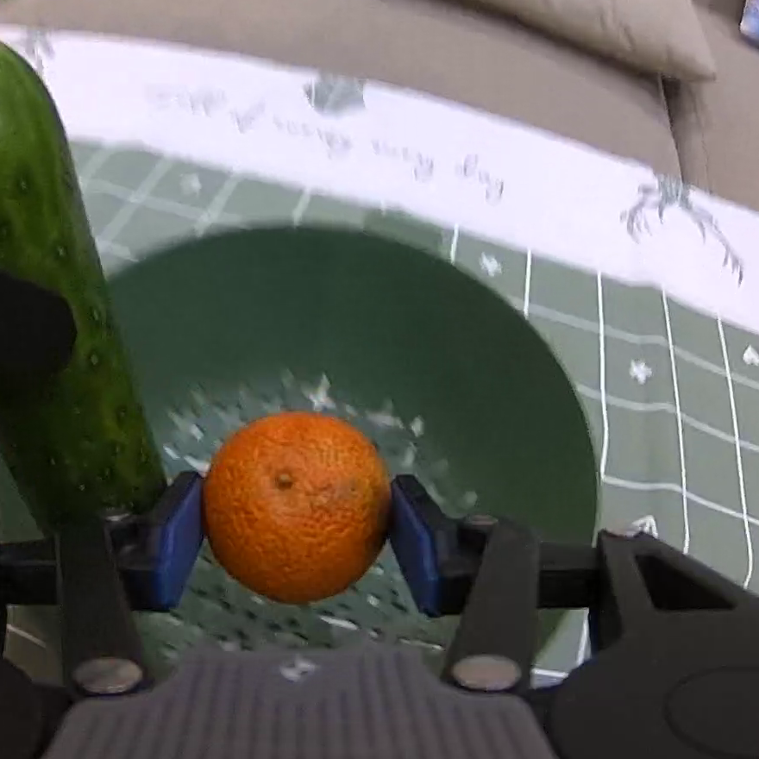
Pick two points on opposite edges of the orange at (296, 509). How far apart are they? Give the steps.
True span ≈ 4.2 cm
Edge pixels: (296, 412), (296, 603)
Span in the image = 603 − 412 = 191 px
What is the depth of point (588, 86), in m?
0.53
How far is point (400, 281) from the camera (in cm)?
25.1
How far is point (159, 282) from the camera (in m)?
0.25
